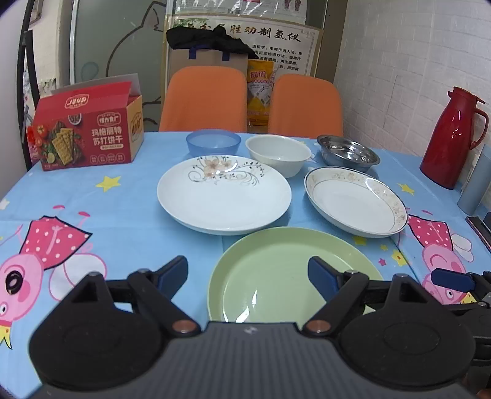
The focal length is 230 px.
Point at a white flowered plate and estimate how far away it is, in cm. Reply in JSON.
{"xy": [222, 194], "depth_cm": 33.5}
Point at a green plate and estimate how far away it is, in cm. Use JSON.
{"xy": [260, 281], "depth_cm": 22.1}
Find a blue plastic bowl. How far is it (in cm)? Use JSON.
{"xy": [210, 137], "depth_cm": 44.0}
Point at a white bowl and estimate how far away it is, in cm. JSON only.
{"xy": [285, 154], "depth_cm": 43.5}
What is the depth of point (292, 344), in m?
0.052
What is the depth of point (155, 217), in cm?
27.9
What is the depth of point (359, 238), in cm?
29.2
